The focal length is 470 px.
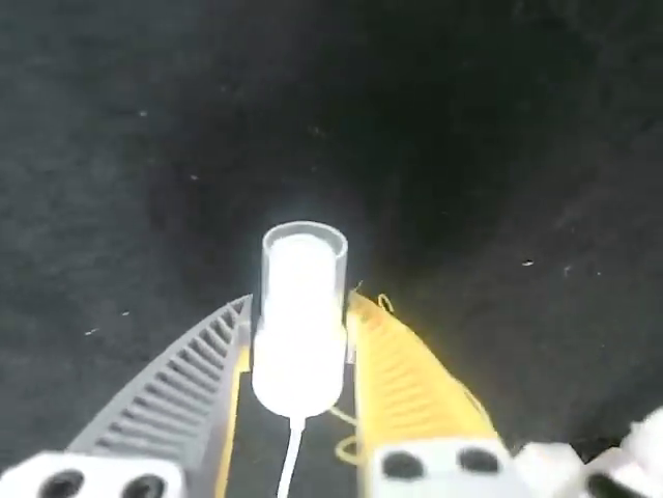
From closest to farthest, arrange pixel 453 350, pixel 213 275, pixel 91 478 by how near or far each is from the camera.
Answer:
pixel 91 478 < pixel 213 275 < pixel 453 350

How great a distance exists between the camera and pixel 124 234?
0.108 m

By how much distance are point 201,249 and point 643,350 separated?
5.84 inches

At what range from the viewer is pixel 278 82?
0.097 meters

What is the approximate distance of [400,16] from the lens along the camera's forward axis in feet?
0.307

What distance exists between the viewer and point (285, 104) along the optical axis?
99 millimetres

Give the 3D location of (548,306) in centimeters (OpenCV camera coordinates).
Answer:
(6.9, 1.9, 14.1)

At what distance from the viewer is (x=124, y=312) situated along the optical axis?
119 mm

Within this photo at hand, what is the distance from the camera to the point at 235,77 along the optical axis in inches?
3.73

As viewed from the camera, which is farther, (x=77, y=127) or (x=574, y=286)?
(x=574, y=286)

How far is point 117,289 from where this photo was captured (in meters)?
0.115

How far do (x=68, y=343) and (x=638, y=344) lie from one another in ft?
0.571

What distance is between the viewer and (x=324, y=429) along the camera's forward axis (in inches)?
6.10

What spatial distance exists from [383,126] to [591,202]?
62mm

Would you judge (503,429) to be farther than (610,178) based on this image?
Yes

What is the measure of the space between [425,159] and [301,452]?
107 mm

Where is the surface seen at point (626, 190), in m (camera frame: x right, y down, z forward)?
(0.081, -0.014, 0.124)

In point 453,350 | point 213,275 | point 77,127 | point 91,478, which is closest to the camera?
point 91,478

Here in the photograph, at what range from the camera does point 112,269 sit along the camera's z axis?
0.112 metres

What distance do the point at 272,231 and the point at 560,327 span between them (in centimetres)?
9.6

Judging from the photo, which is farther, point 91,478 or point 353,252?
point 353,252

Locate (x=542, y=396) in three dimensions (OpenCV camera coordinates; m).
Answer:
(0.077, 0.053, 0.162)

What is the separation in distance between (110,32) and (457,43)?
0.068m
